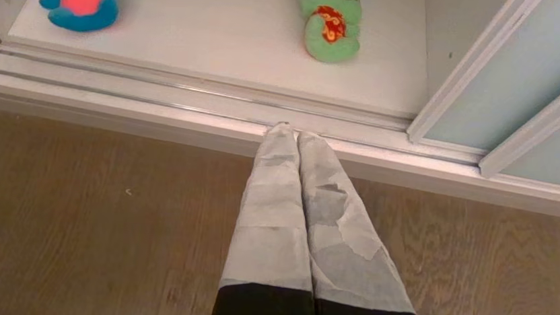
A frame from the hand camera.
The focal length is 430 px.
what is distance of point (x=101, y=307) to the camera about 64.8 centimetres
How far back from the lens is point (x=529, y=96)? about 63.7 centimetres
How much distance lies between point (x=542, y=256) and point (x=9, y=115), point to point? about 100.4 centimetres
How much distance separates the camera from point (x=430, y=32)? about 86.6 centimetres
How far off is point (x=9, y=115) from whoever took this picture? about 76.3 centimetres
